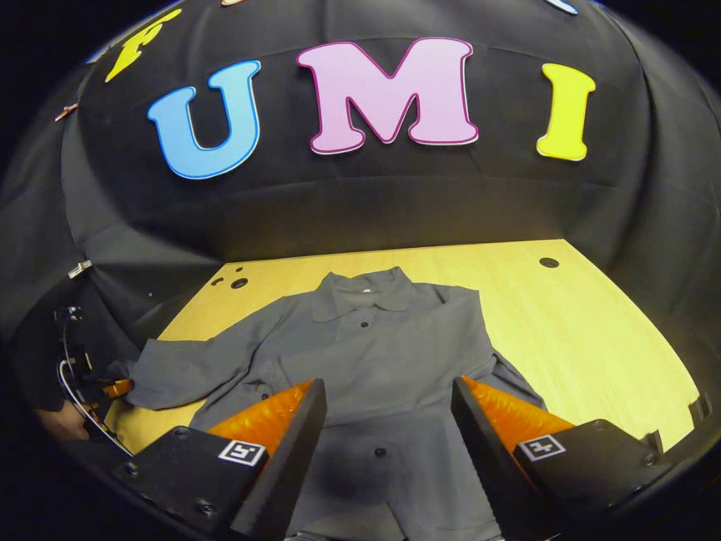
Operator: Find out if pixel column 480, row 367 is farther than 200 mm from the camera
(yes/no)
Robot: yes
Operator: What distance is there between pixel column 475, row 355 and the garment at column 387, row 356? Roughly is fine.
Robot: about 134 mm
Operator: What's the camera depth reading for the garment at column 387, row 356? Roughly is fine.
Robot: about 395 mm
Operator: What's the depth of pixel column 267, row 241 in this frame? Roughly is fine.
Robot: about 718 mm
